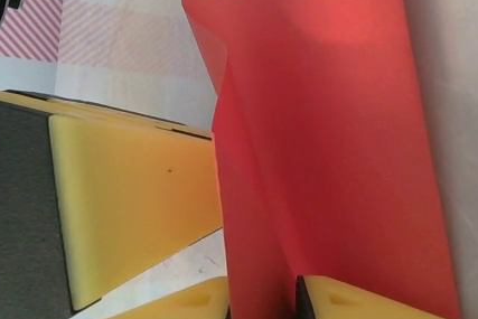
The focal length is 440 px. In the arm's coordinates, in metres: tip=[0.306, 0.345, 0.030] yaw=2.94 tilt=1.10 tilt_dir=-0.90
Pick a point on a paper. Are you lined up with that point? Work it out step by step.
Paper: pixel (336, 119)
Going straight down, the gripper lands at: (270, 297)
Error right in the picture ≈ 0.011 m
Error up in the picture ≈ 0.037 m
Picture right, in the arm's axes = (cos(yaw), sin(yaw)) = (cos(2.94), sin(2.94)) = (-0.980, 0.200)
Picture up, in the arm's axes = (-sin(yaw), cos(yaw)) = (-0.200, -0.980)
Move = error right * picture right + error up * picture up = 0.011 * (-0.980, 0.200) + 0.037 * (-0.200, -0.980) = (-0.018, -0.034) m
New position = tip + move = (0.306, 0.345) + (-0.018, -0.034) = (0.288, 0.311) m
Length of the move = sqrt((-0.018)^2 + (-0.034)^2) = 0.038 m
Lined up (within 0.02 m)? 0.038 >= 0.02, so no
